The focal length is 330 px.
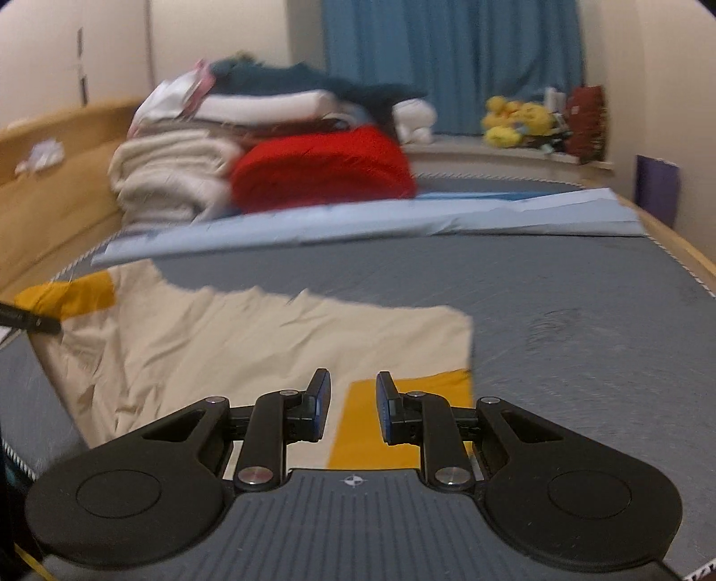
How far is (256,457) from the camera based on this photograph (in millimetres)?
63

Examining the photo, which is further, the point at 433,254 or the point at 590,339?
the point at 433,254

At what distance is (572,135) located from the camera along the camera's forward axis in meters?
1.142

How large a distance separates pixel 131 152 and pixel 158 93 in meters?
0.292

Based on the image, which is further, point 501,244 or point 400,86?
point 400,86

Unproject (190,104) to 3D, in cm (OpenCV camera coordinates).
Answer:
(-61.0, -73.2, 96.6)

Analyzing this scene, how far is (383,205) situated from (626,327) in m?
0.697

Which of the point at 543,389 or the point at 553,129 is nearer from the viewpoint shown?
the point at 543,389

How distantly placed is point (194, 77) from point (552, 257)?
4.256ft

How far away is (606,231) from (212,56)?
180.1 cm

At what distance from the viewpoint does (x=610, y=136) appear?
1.022 meters

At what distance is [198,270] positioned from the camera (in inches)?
30.95

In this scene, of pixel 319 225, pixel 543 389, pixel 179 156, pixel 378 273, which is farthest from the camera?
pixel 179 156

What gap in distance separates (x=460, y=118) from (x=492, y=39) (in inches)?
23.89

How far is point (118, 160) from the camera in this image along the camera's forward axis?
1020 millimetres

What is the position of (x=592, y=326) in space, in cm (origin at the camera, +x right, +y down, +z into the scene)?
(39.5, 4.1, 45.2)

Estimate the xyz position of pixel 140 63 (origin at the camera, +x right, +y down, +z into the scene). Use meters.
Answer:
(-1.144, -1.273, 1.144)

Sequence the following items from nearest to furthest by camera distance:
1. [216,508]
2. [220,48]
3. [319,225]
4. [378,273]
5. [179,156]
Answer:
[216,508], [378,273], [319,225], [179,156], [220,48]

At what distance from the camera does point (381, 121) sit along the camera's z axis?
1034mm

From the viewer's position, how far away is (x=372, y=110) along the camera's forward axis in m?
1.011

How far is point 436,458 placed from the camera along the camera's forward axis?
6.3 cm

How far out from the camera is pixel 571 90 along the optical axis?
138.6 centimetres

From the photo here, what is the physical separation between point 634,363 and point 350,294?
0.507 meters
